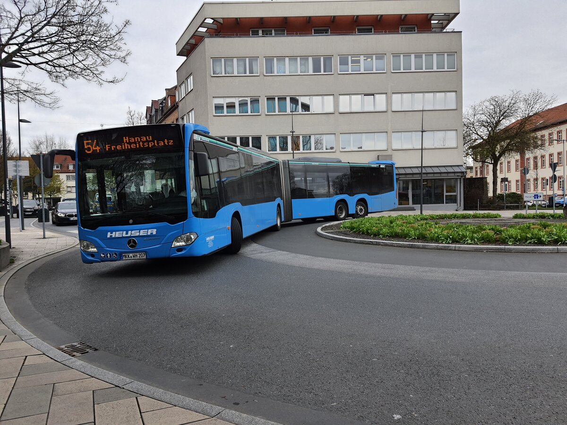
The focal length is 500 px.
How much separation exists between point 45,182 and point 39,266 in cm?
917

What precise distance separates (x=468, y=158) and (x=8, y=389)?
163 feet

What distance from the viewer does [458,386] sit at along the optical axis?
149 inches

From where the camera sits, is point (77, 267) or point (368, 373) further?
point (77, 267)

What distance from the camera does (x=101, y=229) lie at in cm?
920

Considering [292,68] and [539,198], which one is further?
[292,68]

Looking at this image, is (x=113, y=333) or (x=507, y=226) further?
(x=507, y=226)

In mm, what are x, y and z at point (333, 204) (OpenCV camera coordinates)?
(2363, -366, 23531)

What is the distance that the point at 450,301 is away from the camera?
663 centimetres

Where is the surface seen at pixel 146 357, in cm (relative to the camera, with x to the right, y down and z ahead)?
(-130, 137, 473)

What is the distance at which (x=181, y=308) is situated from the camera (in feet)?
22.0

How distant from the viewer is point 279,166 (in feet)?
63.1

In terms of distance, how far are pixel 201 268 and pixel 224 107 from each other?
3081 cm

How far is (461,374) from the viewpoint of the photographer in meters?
4.04

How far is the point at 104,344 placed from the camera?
17.1 ft

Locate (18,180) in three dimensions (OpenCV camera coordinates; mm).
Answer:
(-11914, -1453, 22500)

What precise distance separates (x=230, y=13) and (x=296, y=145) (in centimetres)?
1169

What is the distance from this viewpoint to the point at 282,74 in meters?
39.3

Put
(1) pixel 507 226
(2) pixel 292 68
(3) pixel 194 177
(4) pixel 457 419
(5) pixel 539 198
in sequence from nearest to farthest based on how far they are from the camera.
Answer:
(4) pixel 457 419 < (3) pixel 194 177 < (1) pixel 507 226 < (5) pixel 539 198 < (2) pixel 292 68

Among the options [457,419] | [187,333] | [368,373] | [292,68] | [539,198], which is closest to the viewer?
[457,419]

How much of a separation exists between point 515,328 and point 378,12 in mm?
39583

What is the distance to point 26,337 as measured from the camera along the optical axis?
5430 millimetres

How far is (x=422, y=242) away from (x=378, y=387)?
9.47 meters
